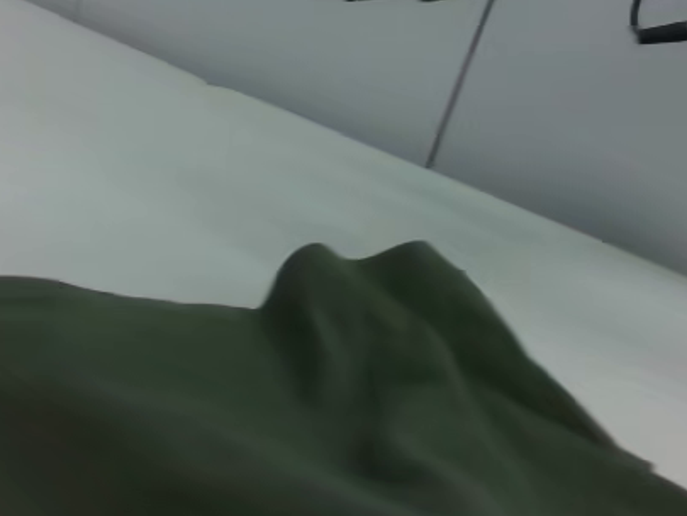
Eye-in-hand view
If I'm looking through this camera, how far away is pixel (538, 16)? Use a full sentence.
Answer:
From the lens, pixel (538, 16) is about 842 millimetres away.
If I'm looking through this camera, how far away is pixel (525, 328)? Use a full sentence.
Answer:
From the lens, pixel (525, 328) is about 562 millimetres away.
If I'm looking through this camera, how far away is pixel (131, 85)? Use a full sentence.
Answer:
From the lens, pixel (131, 85) is about 778 millimetres away.
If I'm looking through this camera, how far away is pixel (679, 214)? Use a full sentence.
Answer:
From the lens, pixel (679, 214) is about 838 millimetres away.
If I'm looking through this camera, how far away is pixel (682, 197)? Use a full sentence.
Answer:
From the lens, pixel (682, 197) is about 835 millimetres away.
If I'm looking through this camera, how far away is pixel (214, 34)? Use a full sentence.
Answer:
From the lens, pixel (214, 34) is about 941 millimetres away.
